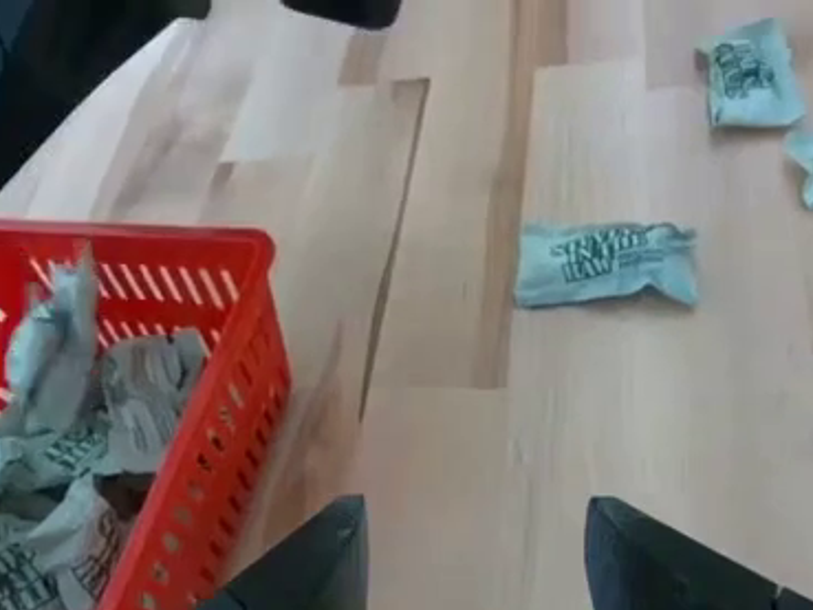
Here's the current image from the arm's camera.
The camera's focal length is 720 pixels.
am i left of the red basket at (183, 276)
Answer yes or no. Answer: no
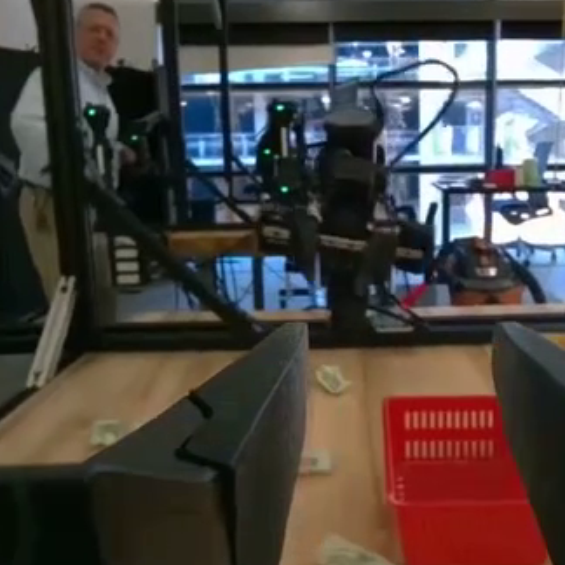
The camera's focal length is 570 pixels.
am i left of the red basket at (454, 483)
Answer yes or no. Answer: yes
